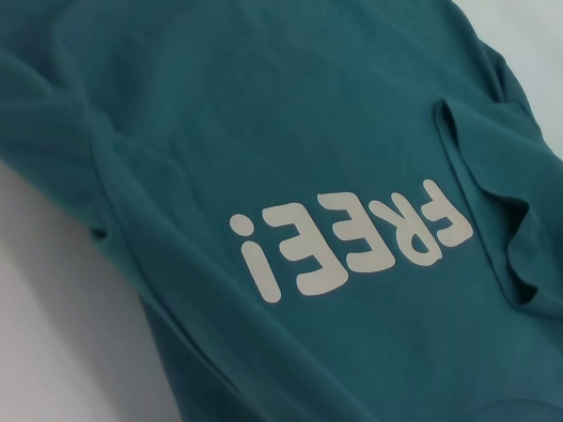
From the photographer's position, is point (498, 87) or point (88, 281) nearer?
point (88, 281)

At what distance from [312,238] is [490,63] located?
28.0cm

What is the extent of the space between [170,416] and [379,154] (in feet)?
0.73

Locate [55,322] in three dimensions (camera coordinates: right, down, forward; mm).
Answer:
(-90, 44, 260)

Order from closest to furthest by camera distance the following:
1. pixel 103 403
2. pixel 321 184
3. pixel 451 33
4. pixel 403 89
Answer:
pixel 103 403 < pixel 321 184 < pixel 403 89 < pixel 451 33

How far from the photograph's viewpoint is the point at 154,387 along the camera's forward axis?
0.26m

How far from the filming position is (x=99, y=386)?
253 millimetres

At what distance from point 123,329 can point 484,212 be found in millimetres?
258

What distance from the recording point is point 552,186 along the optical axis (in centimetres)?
44.4

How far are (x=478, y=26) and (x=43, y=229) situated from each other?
46.4 centimetres

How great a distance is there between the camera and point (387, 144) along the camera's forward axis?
0.42 metres

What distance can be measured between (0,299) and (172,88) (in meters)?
0.16

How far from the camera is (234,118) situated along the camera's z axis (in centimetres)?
37.4

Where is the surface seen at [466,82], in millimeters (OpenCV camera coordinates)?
(145, -101, 514)

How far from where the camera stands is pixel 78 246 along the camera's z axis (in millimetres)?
285

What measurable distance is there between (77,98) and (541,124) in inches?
15.36

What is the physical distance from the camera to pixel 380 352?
0.32 meters

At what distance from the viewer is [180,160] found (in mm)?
334

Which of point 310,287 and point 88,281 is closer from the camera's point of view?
point 88,281

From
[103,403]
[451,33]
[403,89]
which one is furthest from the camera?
[451,33]

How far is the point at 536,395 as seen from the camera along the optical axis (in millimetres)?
350

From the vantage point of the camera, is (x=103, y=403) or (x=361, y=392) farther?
(x=361, y=392)

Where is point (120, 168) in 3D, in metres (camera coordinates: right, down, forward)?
(-0.074, -0.020, 0.298)
